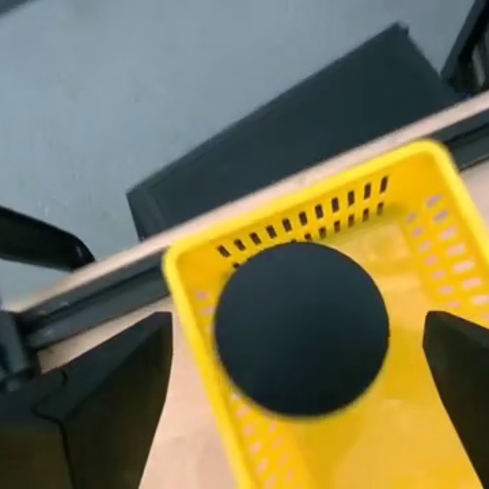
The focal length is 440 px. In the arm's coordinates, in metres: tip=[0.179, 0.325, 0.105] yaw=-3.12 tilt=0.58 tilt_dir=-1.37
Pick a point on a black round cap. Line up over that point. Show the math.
Black round cap: at (302, 317)
Spot straight below the gripper: (297, 328)
Error right in the picture: about 0.001 m
Error up in the picture: about 0.003 m
Picture right, in the arm's axes = (cos(yaw), sin(yaw)) = (cos(-3.12), sin(-3.12)) = (-1.000, -0.022)
Picture up, in the arm's axes = (-sin(yaw), cos(yaw)) = (0.022, -1.000)
Move = error right * picture right + error up * picture up = 0.001 * (-1.000, -0.022) + 0.003 * (0.022, -1.000) = (-0.001, -0.003) m
New position = tip + move = (0.179, 0.325) + (-0.001, -0.003) = (0.178, 0.322) m
Distance to move = sqrt((-0.001)^2 + (-0.003)^2) = 0.003 m
Lined up before the move (within 0.02 m)? 0.003 < 0.02, so yes
